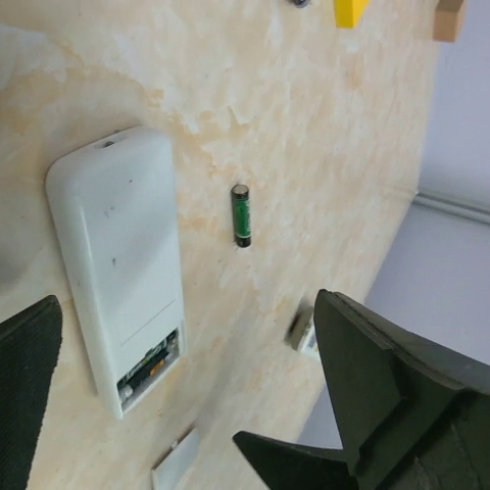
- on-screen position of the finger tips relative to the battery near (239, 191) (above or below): below
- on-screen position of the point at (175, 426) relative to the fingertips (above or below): below
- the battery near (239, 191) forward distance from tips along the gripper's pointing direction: 10.8 centimetres
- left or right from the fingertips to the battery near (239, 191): right
